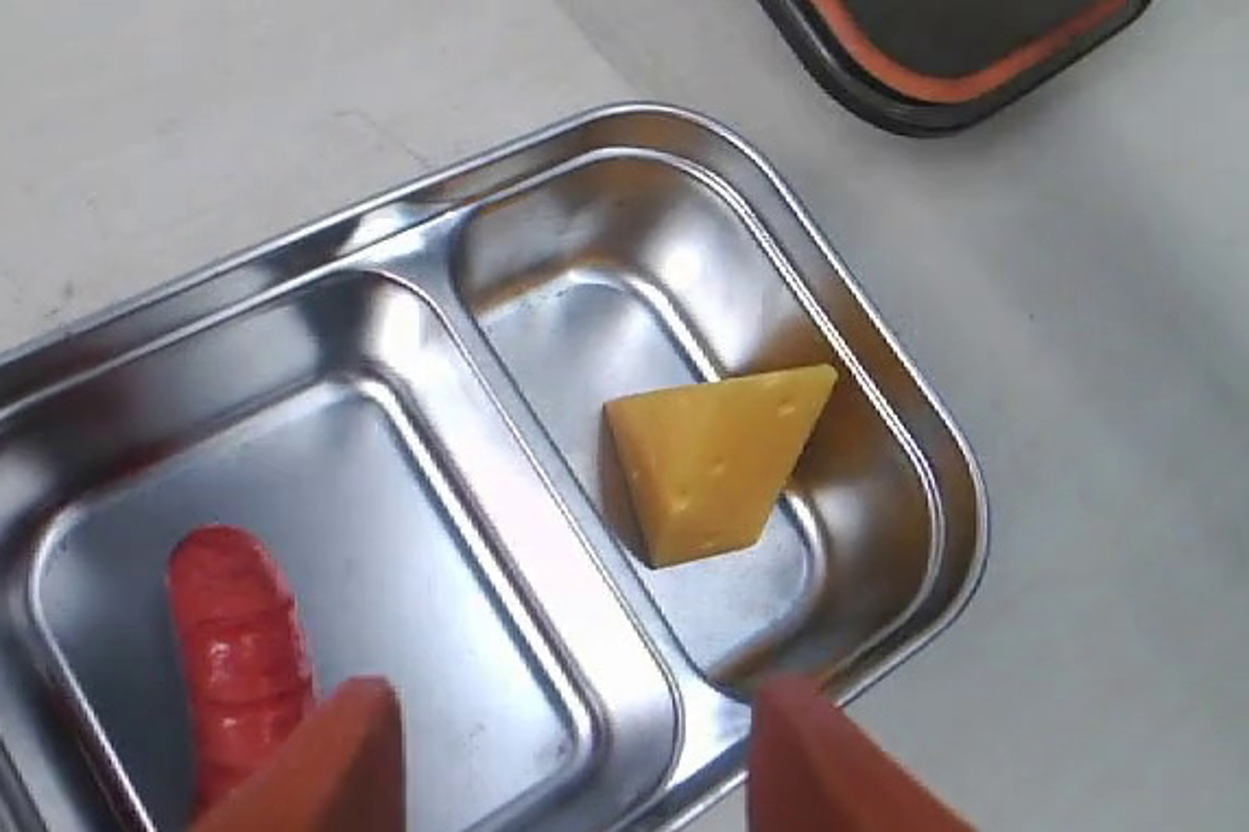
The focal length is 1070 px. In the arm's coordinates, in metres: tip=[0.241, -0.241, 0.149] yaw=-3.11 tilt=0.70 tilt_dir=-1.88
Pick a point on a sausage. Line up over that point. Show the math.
Sausage: at (245, 656)
Going straight down, the gripper lands at: (401, 783)
Offset right in the picture ≈ -0.038 m
Offset up in the picture ≈ 0.027 m
Picture right, in the arm's axes = (cos(yaw), sin(yaw)) = (cos(-3.11), sin(-3.11)) = (-1.000, -0.032)
Picture up, in the arm's axes = (-sin(yaw), cos(yaw)) = (0.032, -1.000)
Move = offset right · picture right + offset up · picture up = -0.038 · (-1.000, -0.032) + 0.027 · (0.032, -1.000) = (0.039, -0.026) m
New position = tip + move = (0.241, -0.241) + (0.039, -0.026) = (0.280, -0.267) m
Distance to move = √(0.039² + (-0.026)²) = 0.047 m
Lined up to begin with (within 0.02 m)? 0.047 ≥ 0.02, so no
